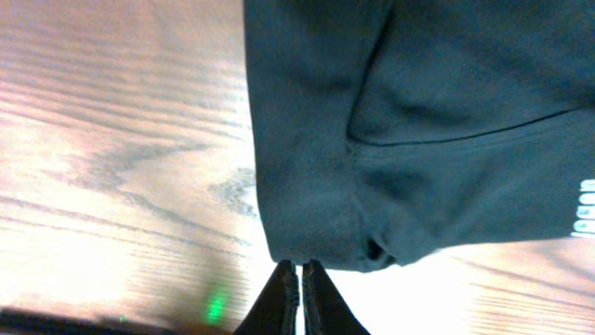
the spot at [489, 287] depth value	21.6 centimeters
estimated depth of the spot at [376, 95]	16.4 centimeters
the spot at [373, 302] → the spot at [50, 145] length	25.8 centimeters
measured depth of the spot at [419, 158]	17.6 centimeters
